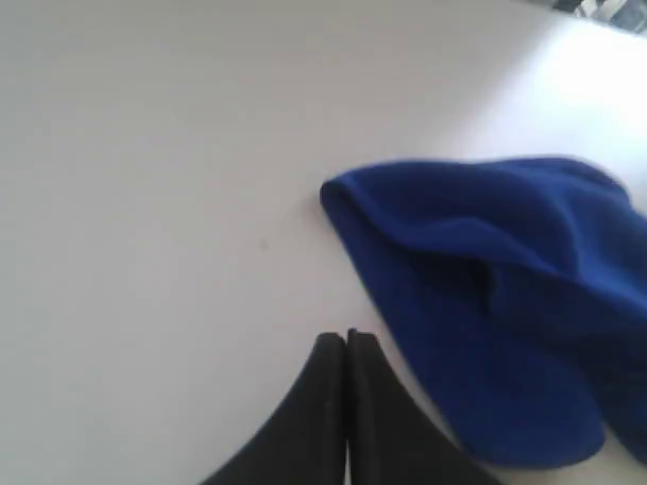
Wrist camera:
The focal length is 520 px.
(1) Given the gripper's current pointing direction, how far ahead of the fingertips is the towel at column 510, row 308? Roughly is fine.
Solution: 14 cm
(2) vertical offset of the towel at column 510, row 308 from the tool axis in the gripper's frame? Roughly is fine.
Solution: 6 cm down
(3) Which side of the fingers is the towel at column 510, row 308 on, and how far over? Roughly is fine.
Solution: 9 cm to the right
